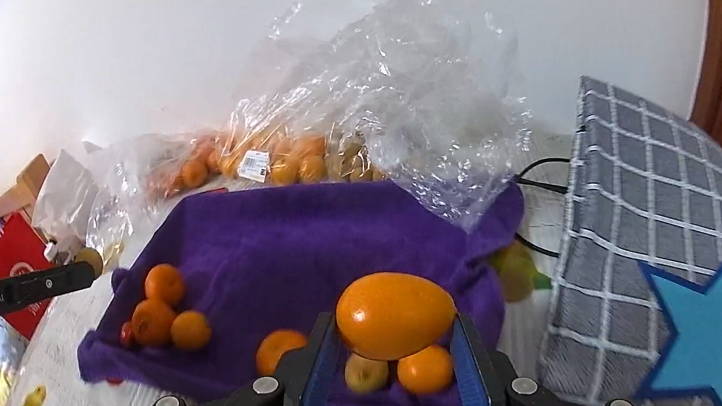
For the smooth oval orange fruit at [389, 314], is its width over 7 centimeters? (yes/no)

no

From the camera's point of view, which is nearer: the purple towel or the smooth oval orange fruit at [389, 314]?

the smooth oval orange fruit

